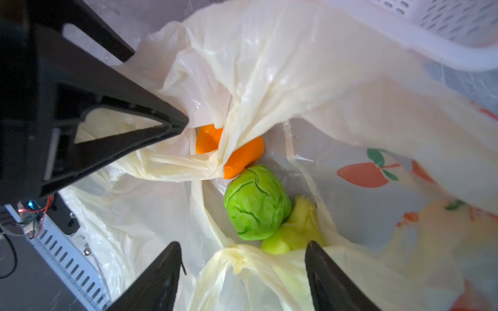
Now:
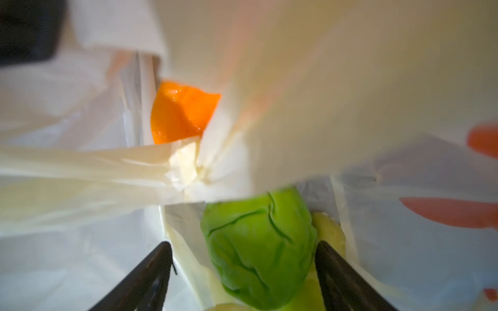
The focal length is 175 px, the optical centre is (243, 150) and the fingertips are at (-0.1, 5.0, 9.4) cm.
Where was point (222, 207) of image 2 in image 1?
[233, 184]
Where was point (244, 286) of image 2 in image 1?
[248, 224]
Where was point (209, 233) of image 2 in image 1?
[228, 198]
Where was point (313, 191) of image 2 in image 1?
[293, 183]
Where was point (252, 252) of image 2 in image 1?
[249, 203]
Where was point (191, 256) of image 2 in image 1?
[216, 225]
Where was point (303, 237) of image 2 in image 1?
[276, 192]
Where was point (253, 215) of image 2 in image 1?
[248, 184]
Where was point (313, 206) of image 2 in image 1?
[294, 192]
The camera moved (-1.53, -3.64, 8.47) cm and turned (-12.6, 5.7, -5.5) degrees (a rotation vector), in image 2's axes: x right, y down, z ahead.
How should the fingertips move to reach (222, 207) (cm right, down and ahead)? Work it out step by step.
Same point in image 1: (233, 184)
Lens distortion: small
Corrected for the turn = (233, 184) rotated by (12.6, -5.7, 5.5) degrees = (214, 143)
Shift in y = 143 − 207 = -64 px
Pixels from centre = 143 − 150 = -7 px
Depth = (focal length × move down − pixels from centre × move ahead) ÷ shift = (175 × (-3.64) − (-7) × 8.47) ÷ (-64) = (-637 − (-59.29)) ÷ (-64) = -577.71 ÷ (-64) = 9.0 cm
Right of the camera = (x − centre x) × depth ÷ focal length = (222 − 243) × 9.0 ÷ 175 = -1.1 cm
Down from the camera = (y − centre y) × depth ÷ focal length = (207 − 150) × 9.0 ÷ 175 = 2.9 cm
From the fingertips = (right, down, depth) − fingertips = (-1.1, 2.9, 9.0) − (-0.1, 5.0, 9.4) = (-1.0, -2.1, -0.4) cm
Between the fingers? no
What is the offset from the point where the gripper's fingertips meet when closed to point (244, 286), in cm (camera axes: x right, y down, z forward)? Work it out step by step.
Same point in image 1: (248, 224)
Lens distortion: small
Corrected for the turn = (248, 224) rotated by (12.6, -5.7, 5.5) degrees = (226, 181)
Shift in y = 181 − 286 = -105 px
Pixels from centre = 181 − 150 = 31 px
Depth = (focal length × move down − pixels from centre × move ahead) ÷ shift = (175 × (-3.64) − 31 × 8.47) ÷ (-105) = (-637 − 262.57) ÷ (-105) = -899.57 ÷ (-105) = 8.6 cm
Right of the camera ≈ 0.1 cm
Down from the camera ≈ 6.3 cm
From the fingertips = (right, down, depth) − fingertips = (0.1, 6.3, 8.6) − (-0.1, 5.0, 9.4) = (0.2, 1.3, -0.8) cm
Between the fingers? yes
